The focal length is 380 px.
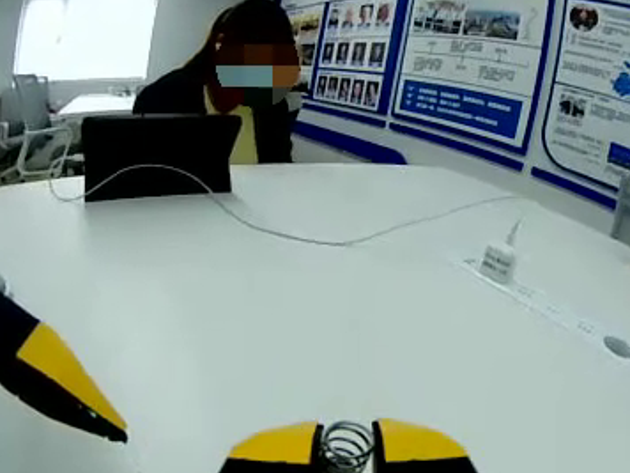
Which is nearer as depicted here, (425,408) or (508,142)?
(425,408)

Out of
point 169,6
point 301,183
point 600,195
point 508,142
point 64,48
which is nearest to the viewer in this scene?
point 301,183

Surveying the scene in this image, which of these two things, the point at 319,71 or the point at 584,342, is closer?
the point at 584,342

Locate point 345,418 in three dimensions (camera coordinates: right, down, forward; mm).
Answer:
(16, 105, 196)

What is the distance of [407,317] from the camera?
30.5 cm

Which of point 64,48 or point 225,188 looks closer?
point 225,188

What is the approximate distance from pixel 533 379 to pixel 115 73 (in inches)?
190.17

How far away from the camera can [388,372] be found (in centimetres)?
23.7

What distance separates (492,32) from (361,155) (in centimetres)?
157.6

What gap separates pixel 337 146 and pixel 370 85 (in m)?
0.71

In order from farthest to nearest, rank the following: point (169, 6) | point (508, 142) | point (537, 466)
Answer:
point (169, 6), point (508, 142), point (537, 466)

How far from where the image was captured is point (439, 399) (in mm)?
216

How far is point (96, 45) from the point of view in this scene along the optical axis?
11.312 ft

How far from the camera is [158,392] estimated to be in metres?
0.19

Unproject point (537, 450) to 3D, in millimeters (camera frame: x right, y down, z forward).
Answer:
(134, 133, 171)

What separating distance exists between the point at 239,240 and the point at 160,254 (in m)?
0.09

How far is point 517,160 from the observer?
1993mm

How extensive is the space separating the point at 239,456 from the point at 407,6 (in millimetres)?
3138

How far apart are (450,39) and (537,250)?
2.29 m

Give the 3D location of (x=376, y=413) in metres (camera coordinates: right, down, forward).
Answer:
(0.035, 0.105, 0.202)

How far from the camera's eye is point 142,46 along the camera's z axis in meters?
3.76

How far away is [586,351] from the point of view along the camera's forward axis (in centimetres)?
27.1

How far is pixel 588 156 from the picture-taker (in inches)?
62.83
